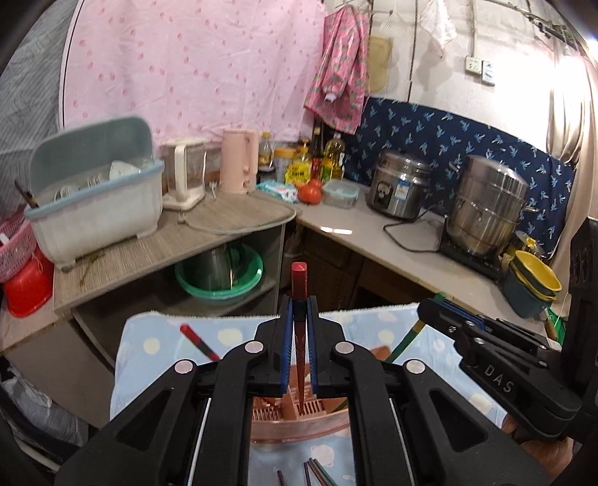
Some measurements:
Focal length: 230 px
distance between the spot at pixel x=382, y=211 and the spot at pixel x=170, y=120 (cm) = 88
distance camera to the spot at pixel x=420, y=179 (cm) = 80
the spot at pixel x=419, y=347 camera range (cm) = 38
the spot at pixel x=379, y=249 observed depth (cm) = 67
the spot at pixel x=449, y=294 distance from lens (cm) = 52
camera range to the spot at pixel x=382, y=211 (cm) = 90
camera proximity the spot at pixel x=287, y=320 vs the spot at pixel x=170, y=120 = spot at pixel x=287, y=320
